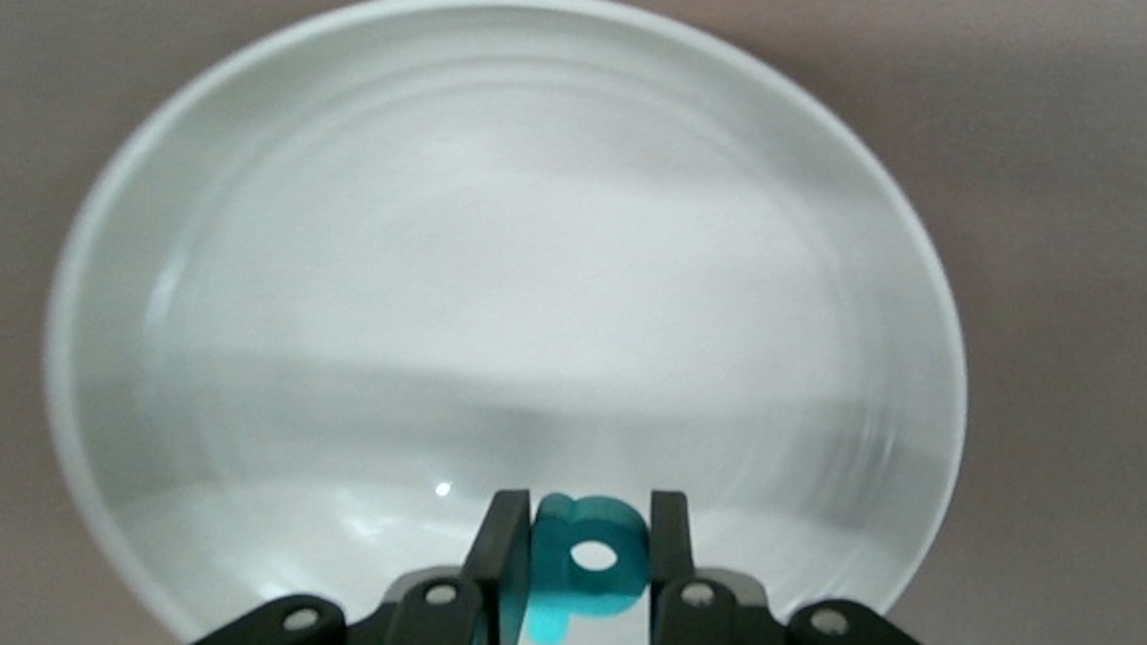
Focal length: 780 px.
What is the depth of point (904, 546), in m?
0.181
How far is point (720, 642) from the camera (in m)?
0.107
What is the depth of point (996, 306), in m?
0.185
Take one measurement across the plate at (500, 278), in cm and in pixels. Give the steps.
Actual size ≈ 18.2 cm
Edge pixels: (48, 325), (948, 289)
Apparent size = sqrt((948 - 48)^2 + (325 - 289)^2) = 901 px
